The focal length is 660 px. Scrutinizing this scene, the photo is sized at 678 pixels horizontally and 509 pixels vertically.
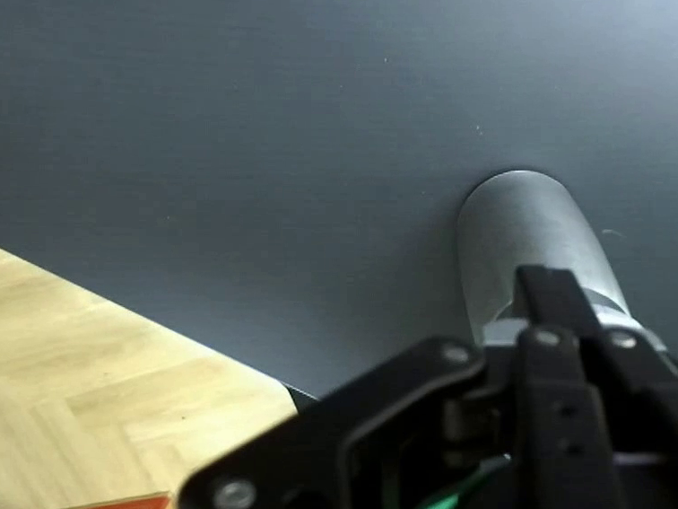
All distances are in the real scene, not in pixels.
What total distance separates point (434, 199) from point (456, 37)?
12.0 centimetres

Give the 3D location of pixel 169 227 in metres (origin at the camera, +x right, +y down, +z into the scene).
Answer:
(-0.130, -0.021, 0.539)

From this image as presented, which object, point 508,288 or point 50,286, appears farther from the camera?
point 50,286

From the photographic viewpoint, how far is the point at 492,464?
0.123m

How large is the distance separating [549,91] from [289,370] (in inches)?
12.32

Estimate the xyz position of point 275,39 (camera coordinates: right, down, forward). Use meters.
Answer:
(-0.044, -0.152, 0.472)

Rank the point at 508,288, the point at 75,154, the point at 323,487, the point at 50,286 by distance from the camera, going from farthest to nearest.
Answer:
the point at 50,286 → the point at 75,154 → the point at 508,288 → the point at 323,487

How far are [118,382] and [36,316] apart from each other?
8.54 inches

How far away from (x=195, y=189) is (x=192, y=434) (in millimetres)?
1137

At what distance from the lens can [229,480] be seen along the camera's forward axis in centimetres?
9.1

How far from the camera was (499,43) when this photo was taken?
450 millimetres

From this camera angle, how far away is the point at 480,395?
0.119 metres

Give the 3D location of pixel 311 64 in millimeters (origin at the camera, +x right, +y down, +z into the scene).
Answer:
(-19, -136, 475)

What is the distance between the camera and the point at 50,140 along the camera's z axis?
0.525 meters

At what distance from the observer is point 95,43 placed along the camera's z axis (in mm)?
493

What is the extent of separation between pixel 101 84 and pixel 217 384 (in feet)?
3.501

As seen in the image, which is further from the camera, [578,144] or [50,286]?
[50,286]

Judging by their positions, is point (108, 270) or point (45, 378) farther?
point (45, 378)

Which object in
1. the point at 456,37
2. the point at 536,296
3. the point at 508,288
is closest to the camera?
the point at 536,296

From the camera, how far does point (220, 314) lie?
56.3 centimetres

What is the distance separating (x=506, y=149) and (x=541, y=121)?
0.106 feet

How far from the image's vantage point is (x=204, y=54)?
48.4 centimetres

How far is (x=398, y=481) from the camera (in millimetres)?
112
